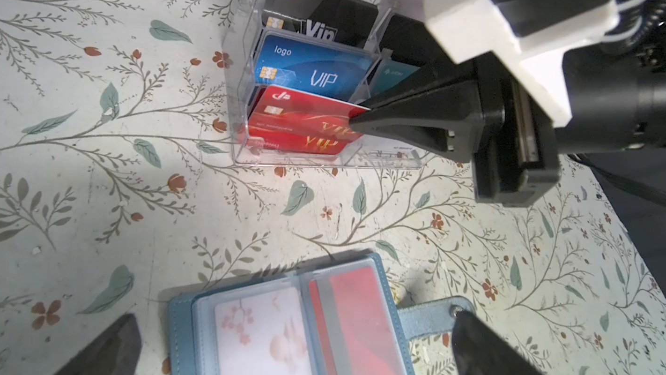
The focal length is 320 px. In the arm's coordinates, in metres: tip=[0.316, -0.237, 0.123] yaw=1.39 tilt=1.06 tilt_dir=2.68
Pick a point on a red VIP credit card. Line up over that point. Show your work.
Red VIP credit card: pixel (292, 111)
Where the gripper would land: (210, 341)
Offset right in the image ~ 0.031 m
Offset up in the image ~ 0.127 m
Image right, in the arm's axes = (cos(yaw), sin(yaw)) = (cos(1.39), sin(1.39)) = (0.180, 0.984)
Image up, in the arm's axes = (-sin(yaw), cos(yaw)) = (-0.984, 0.180)
Move = offset right * image right + offset up * image up = 0.031 * (0.180, 0.984) + 0.127 * (-0.984, 0.180) = (-0.119, 0.053) m
Goal = tip + move = (0.316, -0.237) + (-0.119, 0.053) = (0.197, -0.184) m
Distance to move = sqrt((-0.119)**2 + 0.053**2) = 0.130 m
Lined up already (within 0.02 m)? 0.130 >= 0.02, so no
